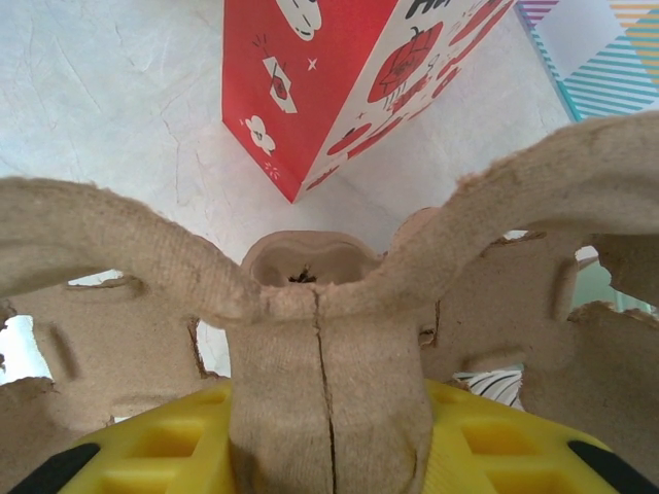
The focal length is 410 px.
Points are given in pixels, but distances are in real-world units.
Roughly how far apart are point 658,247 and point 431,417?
0.07m

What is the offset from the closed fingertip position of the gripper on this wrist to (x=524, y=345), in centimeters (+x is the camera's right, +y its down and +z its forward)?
(4.8, -1.1, 0.8)

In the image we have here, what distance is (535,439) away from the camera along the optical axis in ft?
0.21

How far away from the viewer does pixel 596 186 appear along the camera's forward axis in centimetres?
6.5

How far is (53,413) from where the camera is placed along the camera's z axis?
102mm

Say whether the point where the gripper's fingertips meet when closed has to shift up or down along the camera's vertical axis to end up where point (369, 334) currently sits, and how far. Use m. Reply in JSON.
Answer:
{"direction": "up", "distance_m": 0.022}

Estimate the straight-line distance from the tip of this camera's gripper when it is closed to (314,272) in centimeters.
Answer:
22.4

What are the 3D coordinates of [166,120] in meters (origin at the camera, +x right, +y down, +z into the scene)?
(-0.149, -0.120, 0.379)

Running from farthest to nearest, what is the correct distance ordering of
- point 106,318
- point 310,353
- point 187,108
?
point 187,108
point 106,318
point 310,353

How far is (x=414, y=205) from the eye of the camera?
0.42 meters

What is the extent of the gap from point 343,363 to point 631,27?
1.909ft

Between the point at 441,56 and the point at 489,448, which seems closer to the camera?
the point at 489,448

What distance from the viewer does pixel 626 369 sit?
3.65 inches

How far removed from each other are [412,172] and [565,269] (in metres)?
0.35

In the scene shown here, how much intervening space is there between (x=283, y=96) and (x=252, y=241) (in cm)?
14.4

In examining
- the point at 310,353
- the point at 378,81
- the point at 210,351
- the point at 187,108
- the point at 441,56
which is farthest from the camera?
the point at 187,108

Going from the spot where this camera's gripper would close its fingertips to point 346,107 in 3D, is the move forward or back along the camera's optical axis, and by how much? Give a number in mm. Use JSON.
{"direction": "forward", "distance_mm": 137}

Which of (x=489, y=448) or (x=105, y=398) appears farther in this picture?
(x=105, y=398)

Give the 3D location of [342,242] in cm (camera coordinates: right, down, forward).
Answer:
(1.3, -0.4, 29.6)

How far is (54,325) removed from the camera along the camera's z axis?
0.09m

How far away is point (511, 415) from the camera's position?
0.233 feet

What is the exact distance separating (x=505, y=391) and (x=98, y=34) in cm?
46.0

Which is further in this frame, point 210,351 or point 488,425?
point 210,351

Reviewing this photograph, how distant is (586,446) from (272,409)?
4.8 centimetres

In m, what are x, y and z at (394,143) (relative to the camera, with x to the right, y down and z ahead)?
(0.076, -0.113, 0.436)

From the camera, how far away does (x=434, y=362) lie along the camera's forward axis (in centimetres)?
9.5

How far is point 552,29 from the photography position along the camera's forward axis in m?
0.53
